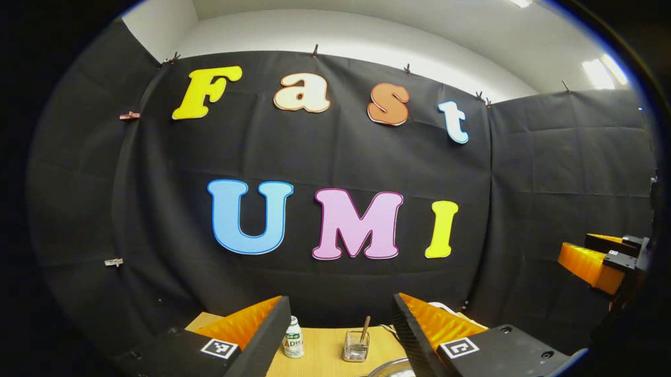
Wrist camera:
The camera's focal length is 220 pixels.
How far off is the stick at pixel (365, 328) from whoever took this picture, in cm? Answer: Looks like 54 cm.
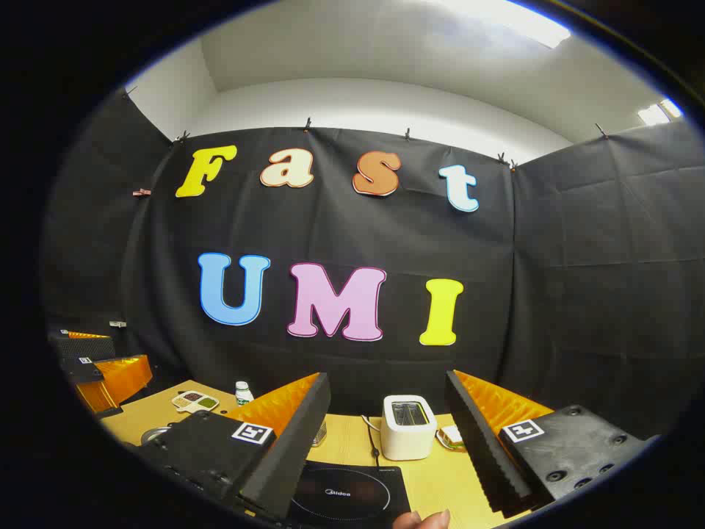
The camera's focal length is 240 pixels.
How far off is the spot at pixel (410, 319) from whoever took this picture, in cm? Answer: Looks like 89 cm.
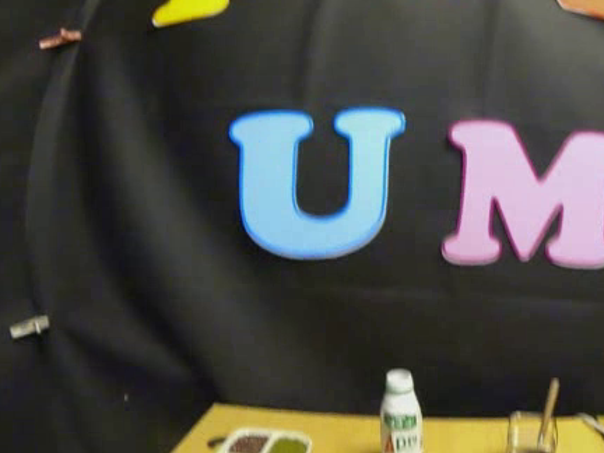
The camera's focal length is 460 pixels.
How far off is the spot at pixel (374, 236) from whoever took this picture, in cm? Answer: Looks like 76 cm.
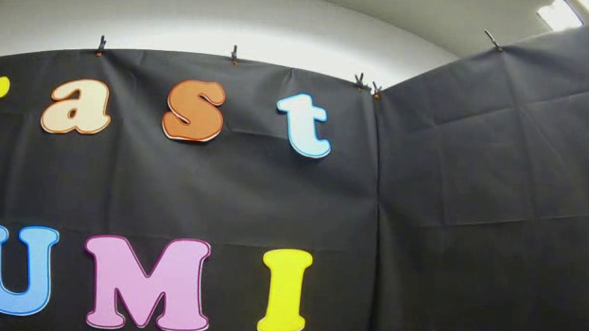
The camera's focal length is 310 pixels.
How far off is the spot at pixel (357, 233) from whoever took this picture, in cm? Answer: Looks like 106 cm.
